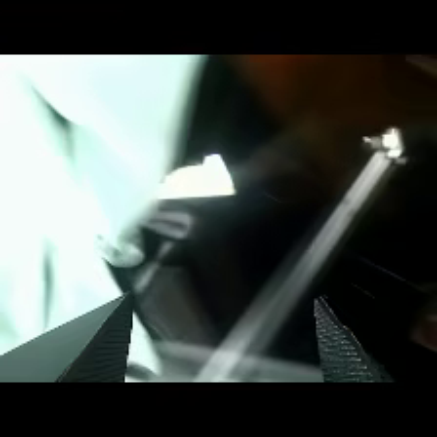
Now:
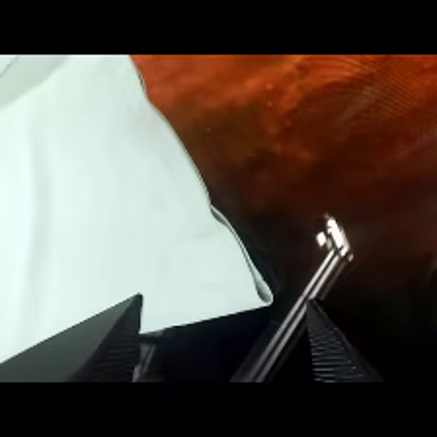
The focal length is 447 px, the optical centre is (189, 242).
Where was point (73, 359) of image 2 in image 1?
on the gripper
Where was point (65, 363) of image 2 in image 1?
on the gripper
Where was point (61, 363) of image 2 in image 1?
on the gripper
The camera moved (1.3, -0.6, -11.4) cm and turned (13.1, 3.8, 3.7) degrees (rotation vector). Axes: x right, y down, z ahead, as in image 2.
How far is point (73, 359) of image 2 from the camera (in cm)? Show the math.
In image 1: it moves with the camera, so can't triangulate
Depth ≈ 11.2 cm
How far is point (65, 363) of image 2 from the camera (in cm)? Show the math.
In image 1: it moves with the camera, so can't triangulate
Depth ≈ 10.9 cm
